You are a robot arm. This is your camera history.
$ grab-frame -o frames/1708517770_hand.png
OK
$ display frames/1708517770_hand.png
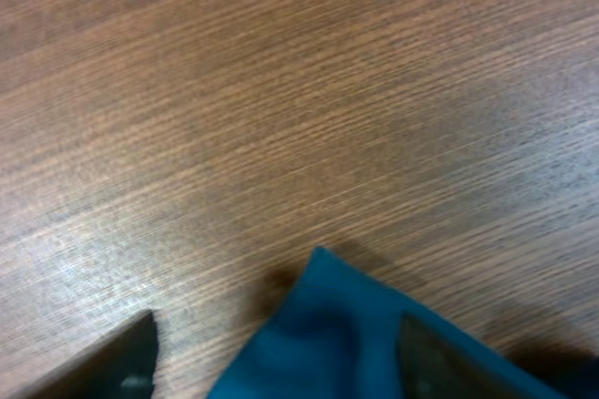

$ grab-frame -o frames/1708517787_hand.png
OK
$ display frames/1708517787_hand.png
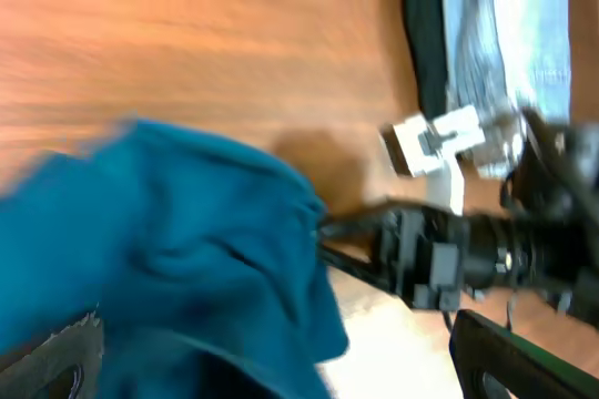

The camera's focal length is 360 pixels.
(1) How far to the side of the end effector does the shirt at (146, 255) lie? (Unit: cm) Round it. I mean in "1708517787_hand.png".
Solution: It comes to 8 centimeters left.
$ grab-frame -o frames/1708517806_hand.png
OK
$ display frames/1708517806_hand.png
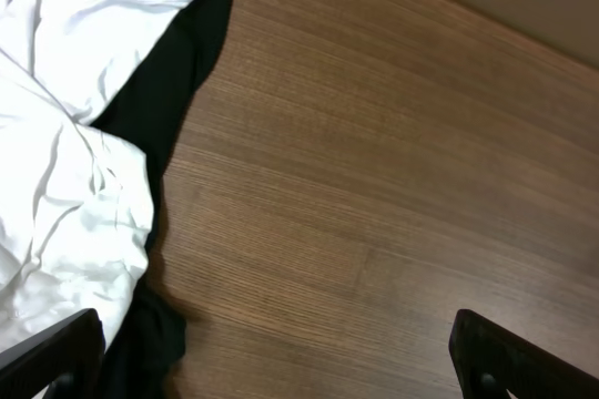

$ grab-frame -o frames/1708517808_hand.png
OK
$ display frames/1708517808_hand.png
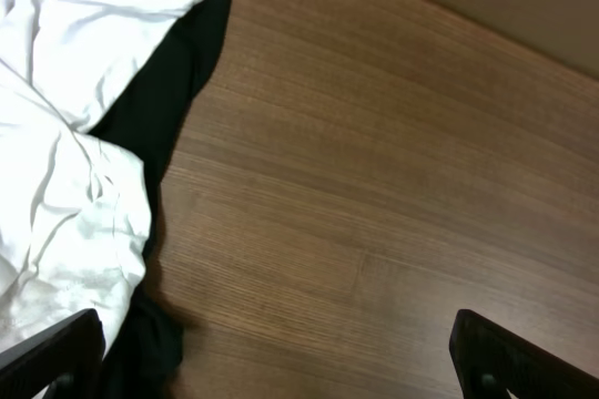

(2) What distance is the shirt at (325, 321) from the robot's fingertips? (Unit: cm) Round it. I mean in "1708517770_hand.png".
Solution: Something like 4 centimeters.
